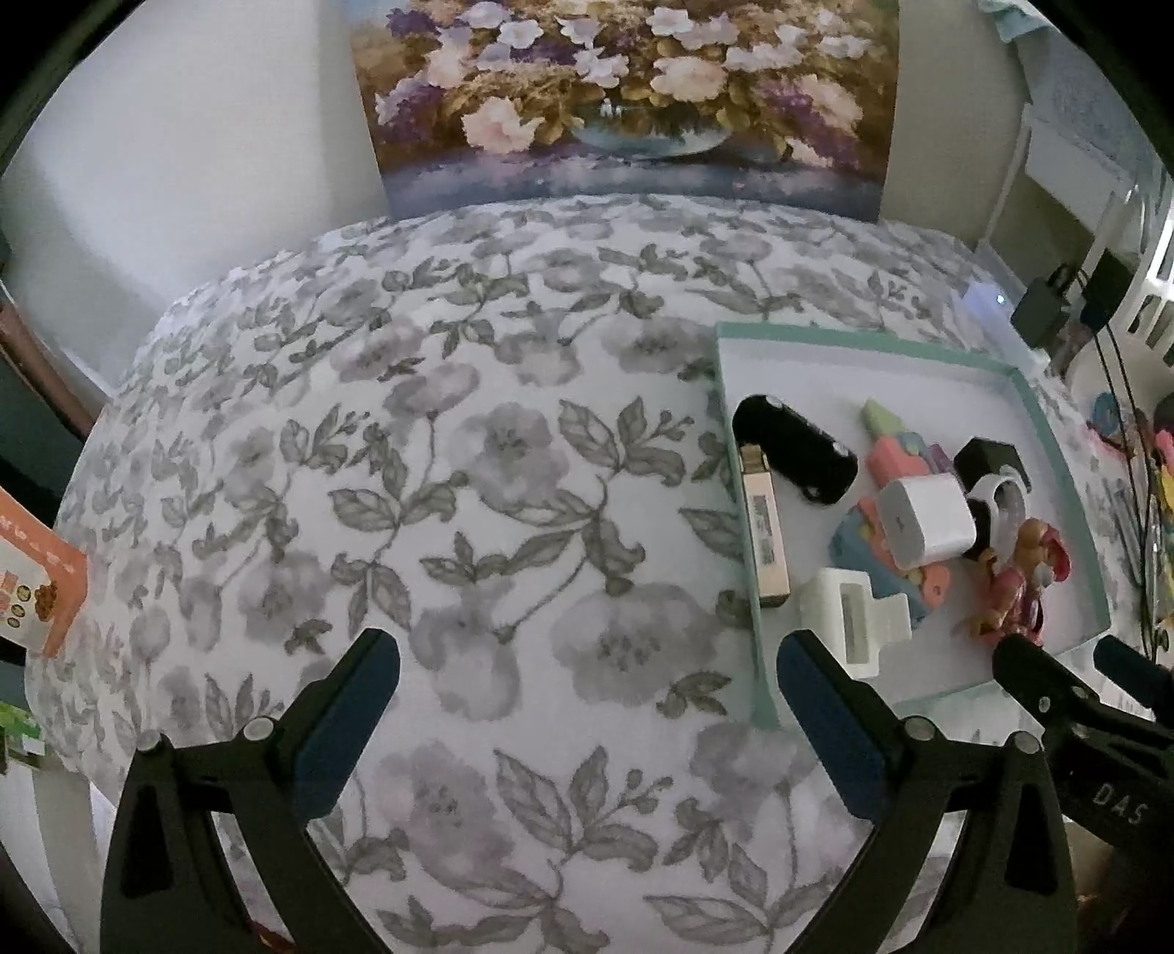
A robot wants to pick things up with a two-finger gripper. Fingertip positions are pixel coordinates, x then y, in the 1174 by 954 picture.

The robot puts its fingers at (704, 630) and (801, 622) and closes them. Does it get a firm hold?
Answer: No

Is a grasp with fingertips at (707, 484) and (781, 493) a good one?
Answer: Yes

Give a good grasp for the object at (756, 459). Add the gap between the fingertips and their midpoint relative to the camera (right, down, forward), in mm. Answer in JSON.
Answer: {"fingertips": [[715, 547], [790, 544]], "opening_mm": 41, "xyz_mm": [85, 21, 214]}

